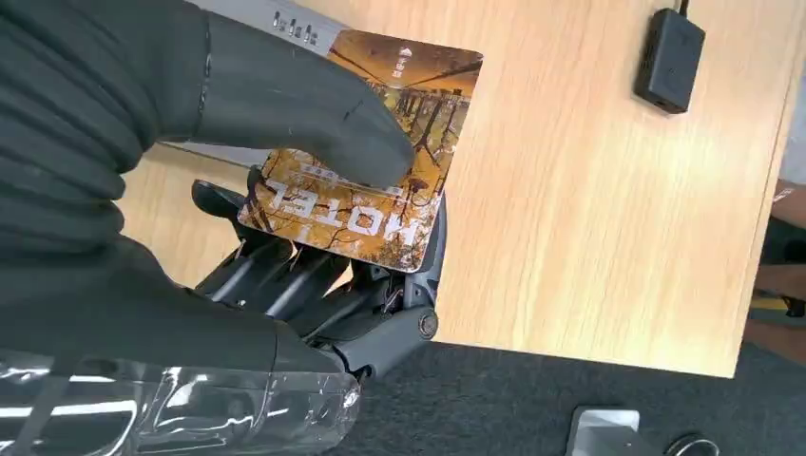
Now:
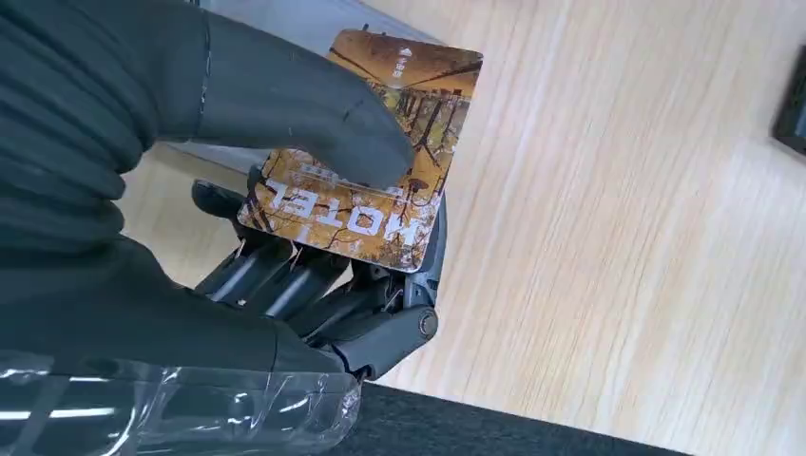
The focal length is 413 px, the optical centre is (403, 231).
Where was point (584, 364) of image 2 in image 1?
[499, 293]
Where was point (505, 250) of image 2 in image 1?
hidden
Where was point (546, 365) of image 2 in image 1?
[467, 297]
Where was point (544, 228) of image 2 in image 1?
[453, 182]
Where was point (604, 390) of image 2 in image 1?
[517, 314]
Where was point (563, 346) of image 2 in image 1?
[480, 280]
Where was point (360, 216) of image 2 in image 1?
moved
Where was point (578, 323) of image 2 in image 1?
[490, 260]
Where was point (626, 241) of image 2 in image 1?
[524, 188]
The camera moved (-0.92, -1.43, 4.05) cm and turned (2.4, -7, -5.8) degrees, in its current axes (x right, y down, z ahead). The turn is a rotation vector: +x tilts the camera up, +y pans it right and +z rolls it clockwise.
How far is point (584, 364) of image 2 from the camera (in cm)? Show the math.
Same point in image 1: (499, 293)
Lens distortion: small
With the camera's turn undone = (499, 293) rotated by (-2.4, 7, 5.8) degrees = (547, 326)
Disparity in y = 326 - 364 = -38 px
Pixels from centre = 326 - 231 = 95 px
Depth = (focal length * move down - pixels from centre * move ahead) / disparity = (413 * (-1.43) - 95 * 4.05) / (-38) = (-590.59 - 384.75) / (-38) = -975.34 / (-38) = 25.7 cm
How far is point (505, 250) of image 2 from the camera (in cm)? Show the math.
Same point in image 1: hidden, so can't triangulate
Depth by eye: about 22.8 cm
